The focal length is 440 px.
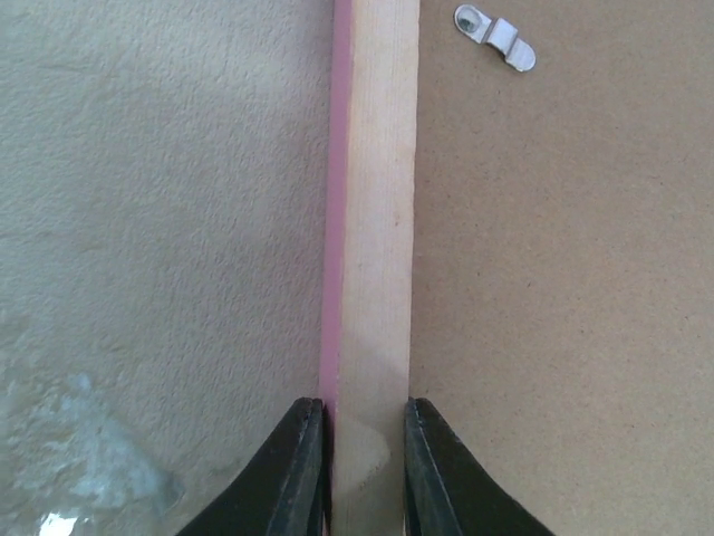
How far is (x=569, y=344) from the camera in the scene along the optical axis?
0.124 metres

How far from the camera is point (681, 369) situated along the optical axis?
13.5cm

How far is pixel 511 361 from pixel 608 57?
0.316 ft

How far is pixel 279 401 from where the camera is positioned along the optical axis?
0.101 meters

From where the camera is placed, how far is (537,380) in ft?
0.395

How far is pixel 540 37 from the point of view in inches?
4.89

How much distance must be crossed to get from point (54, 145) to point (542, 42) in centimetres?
12.8

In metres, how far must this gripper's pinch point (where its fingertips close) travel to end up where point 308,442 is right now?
0.029

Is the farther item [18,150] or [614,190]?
[614,190]

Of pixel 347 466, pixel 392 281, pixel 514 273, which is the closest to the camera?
pixel 347 466

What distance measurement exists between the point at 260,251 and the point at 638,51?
131 mm

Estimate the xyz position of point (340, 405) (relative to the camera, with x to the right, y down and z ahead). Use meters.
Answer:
(-0.003, 0.024, 0.078)

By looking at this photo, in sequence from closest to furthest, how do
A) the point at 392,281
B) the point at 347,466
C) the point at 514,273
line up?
the point at 347,466 → the point at 392,281 → the point at 514,273

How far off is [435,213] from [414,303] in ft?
0.078

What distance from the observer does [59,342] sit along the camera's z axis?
0.089 meters

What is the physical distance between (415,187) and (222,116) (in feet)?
0.162

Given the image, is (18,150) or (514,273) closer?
(18,150)

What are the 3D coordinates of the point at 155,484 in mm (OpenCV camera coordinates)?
(-44, 46, 93)

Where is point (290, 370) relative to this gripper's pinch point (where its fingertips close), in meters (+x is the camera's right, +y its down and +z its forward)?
(-0.017, -0.010, 0.006)

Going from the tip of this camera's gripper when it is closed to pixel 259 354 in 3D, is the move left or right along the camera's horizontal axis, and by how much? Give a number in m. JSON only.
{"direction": "left", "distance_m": 0.024}

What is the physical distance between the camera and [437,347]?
0.112m

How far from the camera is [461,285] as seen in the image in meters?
0.115

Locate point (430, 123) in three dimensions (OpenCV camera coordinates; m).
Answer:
(0.019, -0.038, 0.114)

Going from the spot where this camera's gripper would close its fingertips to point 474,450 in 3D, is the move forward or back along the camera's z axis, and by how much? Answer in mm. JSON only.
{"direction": "forward", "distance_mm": 19}

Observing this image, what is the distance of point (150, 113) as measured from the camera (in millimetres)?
95

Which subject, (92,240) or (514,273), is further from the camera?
(514,273)

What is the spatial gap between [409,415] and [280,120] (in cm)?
7.2
